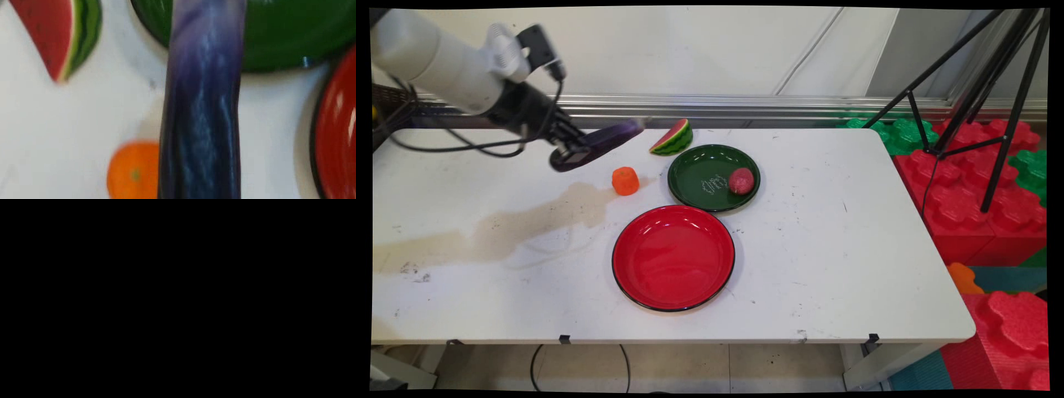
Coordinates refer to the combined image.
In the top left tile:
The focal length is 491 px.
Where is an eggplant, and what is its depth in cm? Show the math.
Position in the image: (203, 114)
Edges: (163, 113), (236, 115)
Span in the image = √((236 − 163)² + (115 − 113)²) = 73 px
Real span ≈ 2.5 cm
Distance = focal length × real span ÷ span in the image = 491 × 2.5 ÷ 73 = 16.8 cm
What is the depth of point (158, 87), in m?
0.443
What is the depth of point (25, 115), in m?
0.473
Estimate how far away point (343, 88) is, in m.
0.369
